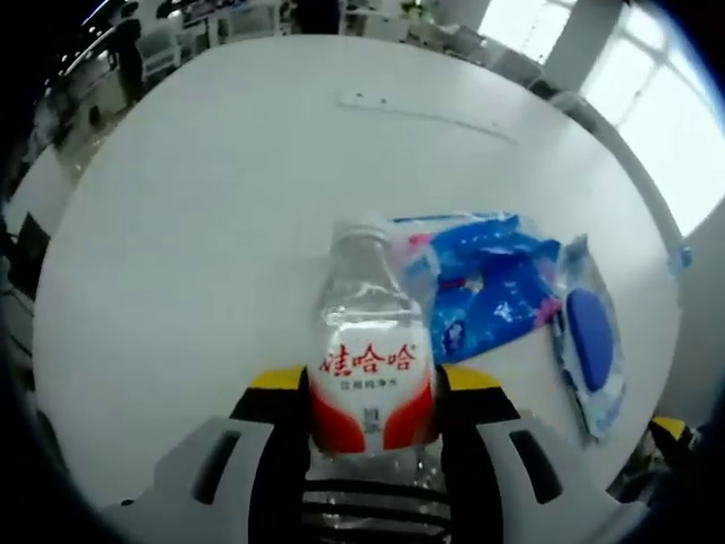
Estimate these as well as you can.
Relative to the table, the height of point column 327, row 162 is 0 cm.
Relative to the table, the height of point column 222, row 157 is 0 cm.
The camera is 14 cm above the table.
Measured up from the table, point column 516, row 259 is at 3 cm.
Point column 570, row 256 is 2 cm above the table.
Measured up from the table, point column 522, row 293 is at 2 cm.
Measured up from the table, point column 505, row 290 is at 2 cm.
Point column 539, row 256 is 3 cm above the table.
